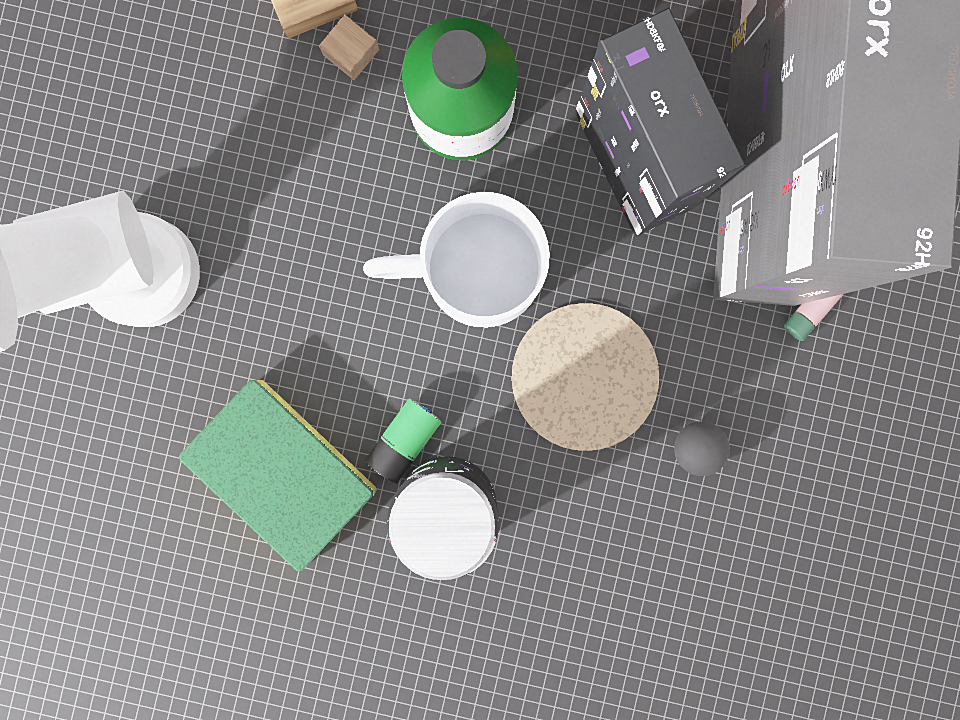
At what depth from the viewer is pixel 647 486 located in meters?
0.869

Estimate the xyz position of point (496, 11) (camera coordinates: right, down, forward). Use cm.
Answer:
(1.1, -22.9, 87.4)

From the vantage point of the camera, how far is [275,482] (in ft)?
2.741

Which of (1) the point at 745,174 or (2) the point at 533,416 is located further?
(2) the point at 533,416

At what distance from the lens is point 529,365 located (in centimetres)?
86.6

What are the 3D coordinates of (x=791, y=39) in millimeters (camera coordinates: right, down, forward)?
(162, -167, 691)

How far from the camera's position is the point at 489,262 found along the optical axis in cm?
86.7

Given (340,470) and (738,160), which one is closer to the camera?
(738,160)

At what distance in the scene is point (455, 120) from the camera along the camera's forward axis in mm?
767

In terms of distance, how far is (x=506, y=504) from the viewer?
0.868m

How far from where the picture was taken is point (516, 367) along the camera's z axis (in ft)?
2.840

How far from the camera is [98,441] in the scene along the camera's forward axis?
86.9 cm

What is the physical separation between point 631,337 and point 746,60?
188 millimetres

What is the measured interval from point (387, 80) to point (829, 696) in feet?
1.629

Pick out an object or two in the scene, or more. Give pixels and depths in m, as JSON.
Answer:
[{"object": "box", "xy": [655, 123], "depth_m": 0.686}, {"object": "ball", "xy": [701, 448], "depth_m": 0.834}]

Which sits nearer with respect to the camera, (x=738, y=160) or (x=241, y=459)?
(x=738, y=160)

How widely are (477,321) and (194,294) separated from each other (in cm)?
20.0

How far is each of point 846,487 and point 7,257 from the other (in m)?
0.557
